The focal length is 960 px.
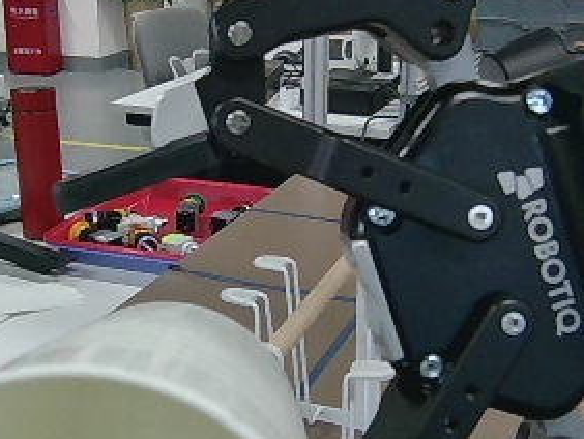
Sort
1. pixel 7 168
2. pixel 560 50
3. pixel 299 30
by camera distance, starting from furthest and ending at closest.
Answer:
1. pixel 7 168
2. pixel 560 50
3. pixel 299 30

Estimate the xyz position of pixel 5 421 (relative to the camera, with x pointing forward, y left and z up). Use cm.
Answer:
(19.4, 5.8, -4.1)

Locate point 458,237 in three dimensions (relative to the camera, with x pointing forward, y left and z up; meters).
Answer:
(0.211, -0.036, -0.004)

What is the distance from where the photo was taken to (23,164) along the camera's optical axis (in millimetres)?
1355

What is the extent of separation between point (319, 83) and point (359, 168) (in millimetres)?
1221

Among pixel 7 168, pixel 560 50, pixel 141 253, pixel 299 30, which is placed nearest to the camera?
pixel 299 30

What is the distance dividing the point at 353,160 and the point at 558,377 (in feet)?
0.229

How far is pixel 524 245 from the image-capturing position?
216 millimetres

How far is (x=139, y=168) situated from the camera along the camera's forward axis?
0.678ft

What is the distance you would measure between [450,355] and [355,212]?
39mm

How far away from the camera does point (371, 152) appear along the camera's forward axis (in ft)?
0.677

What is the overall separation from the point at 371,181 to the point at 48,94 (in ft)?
3.907

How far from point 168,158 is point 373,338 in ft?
0.207

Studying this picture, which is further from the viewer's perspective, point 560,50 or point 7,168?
point 7,168

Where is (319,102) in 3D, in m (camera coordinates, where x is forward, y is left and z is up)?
(1.421, -0.041, 0.173)

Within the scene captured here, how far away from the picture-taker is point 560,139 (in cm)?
21.3

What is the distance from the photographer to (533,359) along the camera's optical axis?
0.220 metres

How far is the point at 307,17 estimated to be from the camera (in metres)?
0.206

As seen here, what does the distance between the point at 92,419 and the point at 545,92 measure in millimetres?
122

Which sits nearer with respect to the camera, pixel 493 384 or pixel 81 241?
pixel 493 384

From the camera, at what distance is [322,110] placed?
56.18 inches

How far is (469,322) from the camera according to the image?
8.56 inches

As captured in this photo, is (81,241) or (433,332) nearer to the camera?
(433,332)
